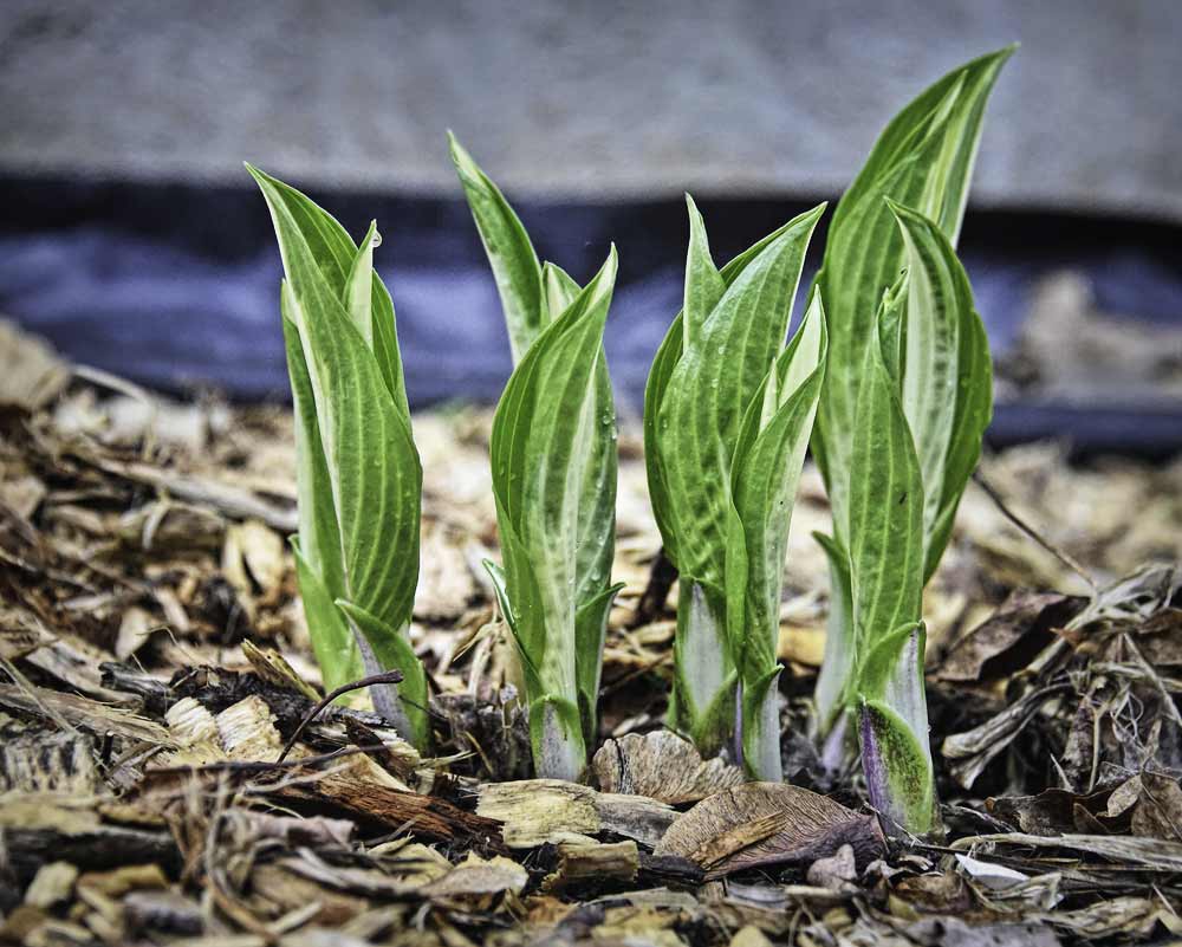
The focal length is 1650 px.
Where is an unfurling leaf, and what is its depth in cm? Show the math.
Position in the image: (592, 420)
Endpoints: (455, 141), (592, 737)
Span in the image = sqrt((592 - 455)^2 + (737 - 141)^2) = 612 px
Actual span: about 12.0 cm
Depth = focal length * actual span / span in the image = 1650 * 12.0 / 612 = 32.4 cm
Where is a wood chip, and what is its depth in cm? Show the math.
Position in the image: (569, 812)
Endpoints: (476, 808), (673, 819)
Span in the image = sqrt((673 - 476)^2 + (819 - 808)^2) = 197 px
Actual span: about 3.7 cm
Depth = focal length * actual span / span in the image = 1650 * 3.7 / 197 = 31.0 cm
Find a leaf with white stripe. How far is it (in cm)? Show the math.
Position in the image: (551, 514)
Endpoints: (544, 773), (611, 252)
Span in the image = sqrt((611 - 544)^2 + (773 - 252)^2) = 525 px
Actual span: about 9.7 cm
Depth = focal length * actual span / span in the image = 1650 * 9.7 / 525 = 30.5 cm
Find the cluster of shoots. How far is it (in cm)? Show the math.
Position in the image: (700, 456)
Endpoints: (304, 521), (989, 403)
Span in the image = sqrt((989 - 304)^2 + (521 - 403)^2) = 695 px
Actual span: about 13.3 cm
Depth = focal length * actual span / span in the image = 1650 * 13.3 / 695 = 31.6 cm
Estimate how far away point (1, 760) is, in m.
0.288
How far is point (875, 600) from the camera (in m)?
0.313
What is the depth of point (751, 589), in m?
0.311
